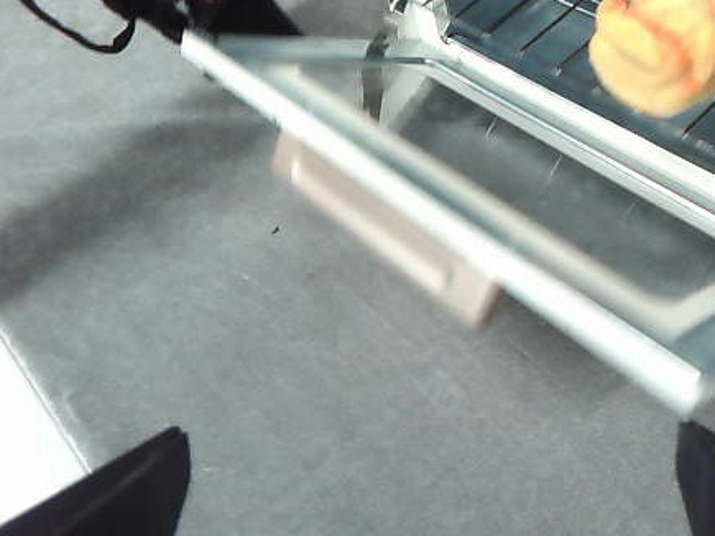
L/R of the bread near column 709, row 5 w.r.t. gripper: right
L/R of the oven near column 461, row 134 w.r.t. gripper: right
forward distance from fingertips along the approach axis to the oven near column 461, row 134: 37.5 cm
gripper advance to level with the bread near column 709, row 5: 22.2 cm
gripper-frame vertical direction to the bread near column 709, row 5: up
